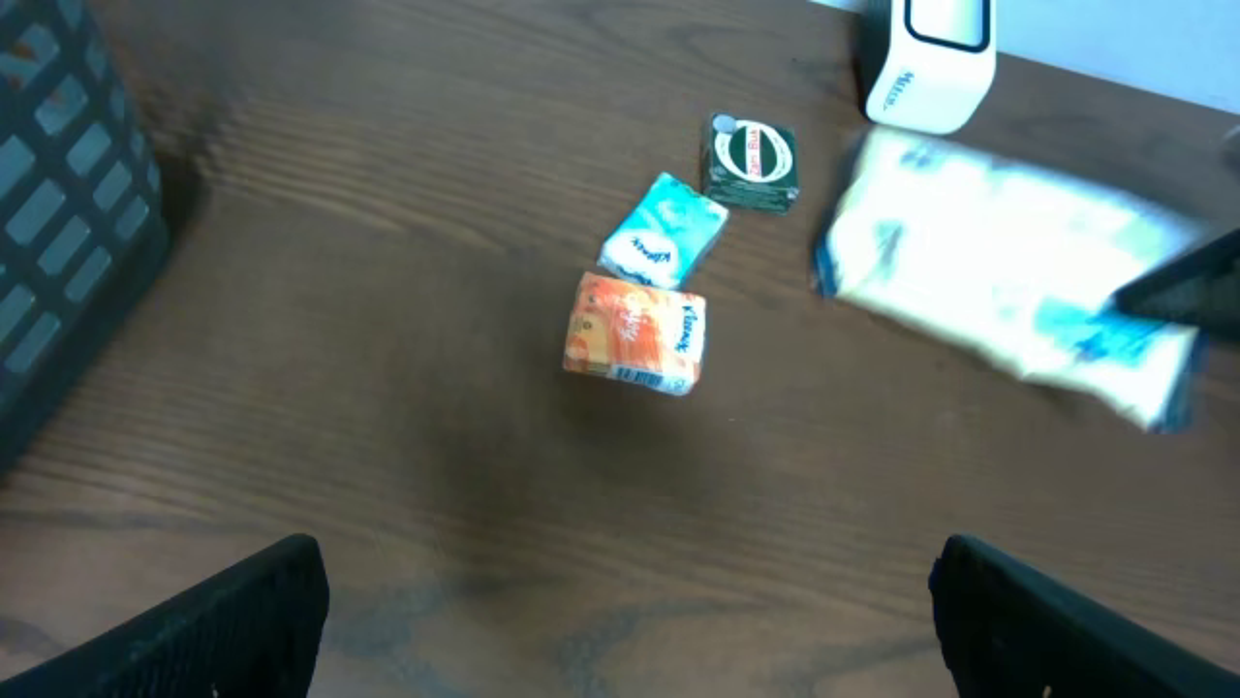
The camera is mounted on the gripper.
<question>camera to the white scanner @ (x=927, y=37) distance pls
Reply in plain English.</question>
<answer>It's about 18 inches away.</answer>
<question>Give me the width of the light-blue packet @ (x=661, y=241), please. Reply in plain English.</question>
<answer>That'd be about 2 inches.</answer>
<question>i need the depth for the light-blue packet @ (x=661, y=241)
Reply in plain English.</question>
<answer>15 inches, roughly.</answer>
